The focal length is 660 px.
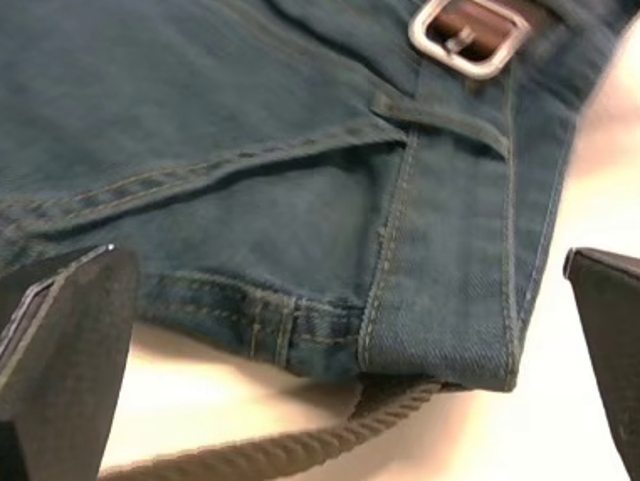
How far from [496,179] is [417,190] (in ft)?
0.111

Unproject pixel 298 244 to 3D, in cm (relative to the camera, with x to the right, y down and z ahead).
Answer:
(-0.7, 0.1, 21.1)

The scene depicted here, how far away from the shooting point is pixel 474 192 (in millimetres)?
239

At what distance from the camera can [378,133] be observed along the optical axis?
0.831 feet

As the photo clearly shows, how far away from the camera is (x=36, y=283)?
0.244 feet

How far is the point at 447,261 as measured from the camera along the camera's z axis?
0.213 m

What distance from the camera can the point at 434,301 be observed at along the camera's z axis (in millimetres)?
199

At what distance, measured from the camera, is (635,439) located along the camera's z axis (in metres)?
0.083

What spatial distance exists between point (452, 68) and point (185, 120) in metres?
0.120

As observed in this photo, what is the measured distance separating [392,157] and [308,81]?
0.049 meters

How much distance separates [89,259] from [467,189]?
0.583 ft

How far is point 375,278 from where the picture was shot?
20.1 cm

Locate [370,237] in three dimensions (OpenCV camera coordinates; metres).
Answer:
(0.016, -0.001, 0.217)

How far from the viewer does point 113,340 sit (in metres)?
0.090

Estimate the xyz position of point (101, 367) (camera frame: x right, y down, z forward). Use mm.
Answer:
(-28, 16, 84)

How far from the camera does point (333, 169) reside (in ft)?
0.785

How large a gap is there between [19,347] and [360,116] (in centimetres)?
20.8
